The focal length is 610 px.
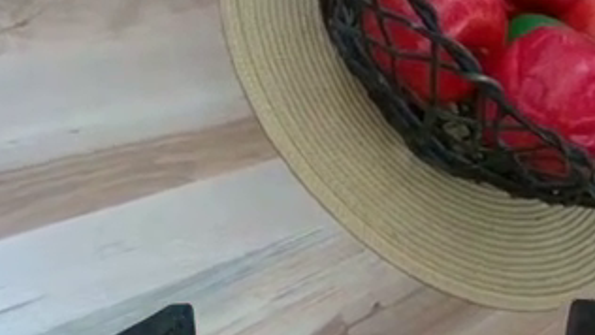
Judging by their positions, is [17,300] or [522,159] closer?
[17,300]

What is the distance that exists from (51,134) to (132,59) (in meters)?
0.063

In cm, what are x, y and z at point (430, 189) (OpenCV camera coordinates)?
(8.3, 1.4, 37.6)

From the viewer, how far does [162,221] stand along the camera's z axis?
0.976 feet

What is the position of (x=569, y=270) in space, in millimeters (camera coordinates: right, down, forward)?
(184, 69, 399)

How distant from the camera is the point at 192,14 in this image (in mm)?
361

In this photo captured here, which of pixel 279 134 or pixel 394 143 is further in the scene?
pixel 394 143

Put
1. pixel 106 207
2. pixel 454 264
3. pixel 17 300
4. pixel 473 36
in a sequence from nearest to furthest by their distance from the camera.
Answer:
pixel 17 300
pixel 106 207
pixel 473 36
pixel 454 264

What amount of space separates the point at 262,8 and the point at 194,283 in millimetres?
181

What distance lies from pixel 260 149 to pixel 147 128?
6.1cm

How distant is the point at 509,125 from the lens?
29.5 cm

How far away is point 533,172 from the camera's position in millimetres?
312

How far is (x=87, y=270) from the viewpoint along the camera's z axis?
272 millimetres

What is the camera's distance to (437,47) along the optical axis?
0.997ft

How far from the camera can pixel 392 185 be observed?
366 mm

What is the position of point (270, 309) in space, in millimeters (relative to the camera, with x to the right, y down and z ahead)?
(-13, 71, 300)

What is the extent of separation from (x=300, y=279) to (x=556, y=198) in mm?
146

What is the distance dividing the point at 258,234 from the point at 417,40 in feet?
0.419

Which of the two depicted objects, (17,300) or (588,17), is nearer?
(17,300)

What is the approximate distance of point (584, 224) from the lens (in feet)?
1.394

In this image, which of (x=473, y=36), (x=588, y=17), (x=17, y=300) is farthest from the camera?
(x=588, y=17)

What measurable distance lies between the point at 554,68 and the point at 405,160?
0.102 meters

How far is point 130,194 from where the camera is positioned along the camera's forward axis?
11.68 inches
